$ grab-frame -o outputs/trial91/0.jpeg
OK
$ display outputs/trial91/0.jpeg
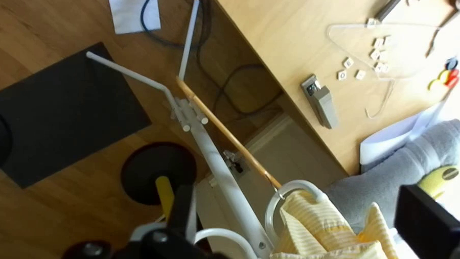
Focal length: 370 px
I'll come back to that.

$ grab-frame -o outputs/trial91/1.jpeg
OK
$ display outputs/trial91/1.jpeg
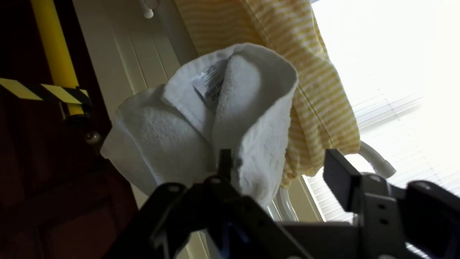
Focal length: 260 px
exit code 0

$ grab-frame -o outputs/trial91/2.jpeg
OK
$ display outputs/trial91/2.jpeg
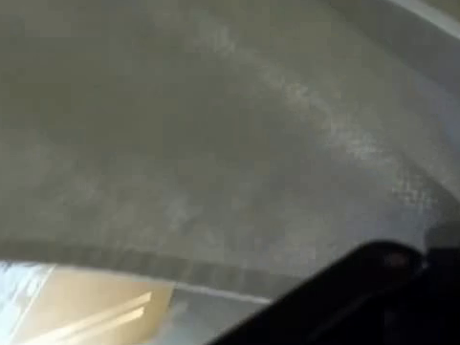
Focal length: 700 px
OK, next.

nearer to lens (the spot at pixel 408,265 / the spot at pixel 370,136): spot at pixel 408,265
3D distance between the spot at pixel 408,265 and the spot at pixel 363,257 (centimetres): 0.8
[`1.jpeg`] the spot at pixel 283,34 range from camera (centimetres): 24.8
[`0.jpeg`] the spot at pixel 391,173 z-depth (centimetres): 94.4
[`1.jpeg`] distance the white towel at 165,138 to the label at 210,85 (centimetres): 7.0
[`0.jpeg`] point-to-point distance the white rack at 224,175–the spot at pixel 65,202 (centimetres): 112.8
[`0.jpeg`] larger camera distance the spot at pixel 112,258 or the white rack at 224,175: white rack at 224,175
